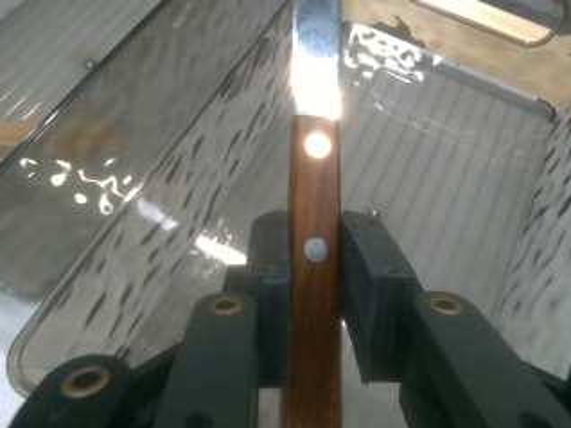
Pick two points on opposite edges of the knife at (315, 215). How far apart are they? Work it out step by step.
True size ≈ 1.1 cm
Edge pixels: (289, 215), (338, 215)
Size in pixels = 338 - 289 = 49 px
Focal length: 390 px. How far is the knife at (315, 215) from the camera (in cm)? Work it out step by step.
Distance from the camera = focal length · true size / size in pixels = 390 · 1.1 / 49 = 8.8 cm
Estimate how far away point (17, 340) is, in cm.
10.7
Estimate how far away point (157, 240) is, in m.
0.15
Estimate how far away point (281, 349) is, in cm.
7.0
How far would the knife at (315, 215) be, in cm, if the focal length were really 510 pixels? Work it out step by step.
Distance from the camera = focal length · true size / size in pixels = 510 · 1.1 / 49 = 11.4 cm
